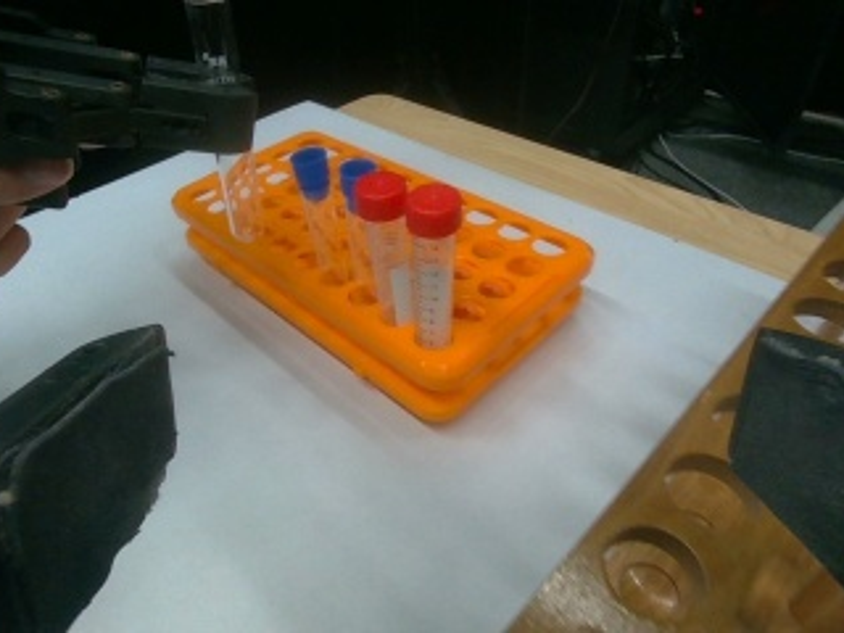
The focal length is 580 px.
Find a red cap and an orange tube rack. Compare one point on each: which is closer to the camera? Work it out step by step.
Red cap: pixel (433, 217), depth ≈ 20.1 cm
Orange tube rack: pixel (523, 262), depth ≈ 29.5 cm
Depths: 20.1 < 29.5
Closer: red cap
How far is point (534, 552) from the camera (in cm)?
22.8
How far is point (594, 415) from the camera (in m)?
0.276
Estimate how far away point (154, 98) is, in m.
0.197
